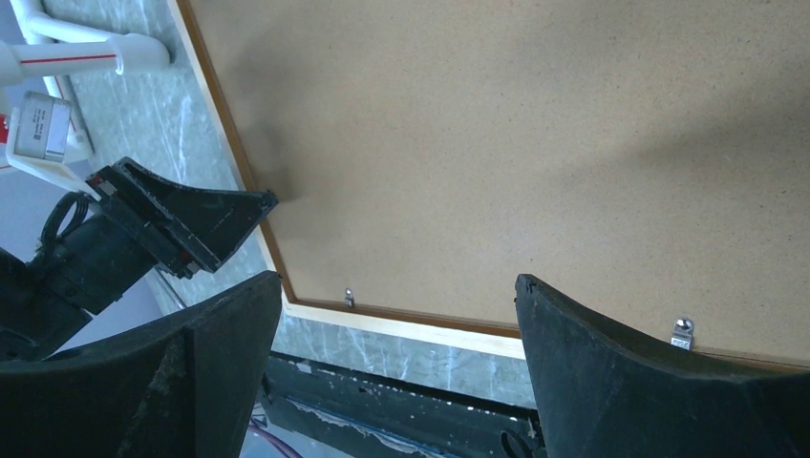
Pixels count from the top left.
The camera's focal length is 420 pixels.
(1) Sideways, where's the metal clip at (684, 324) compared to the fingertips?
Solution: 5.5 inches right
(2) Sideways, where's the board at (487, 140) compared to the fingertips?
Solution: 1.9 inches right
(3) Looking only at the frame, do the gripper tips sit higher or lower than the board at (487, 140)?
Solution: lower
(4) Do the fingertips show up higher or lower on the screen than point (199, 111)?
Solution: lower
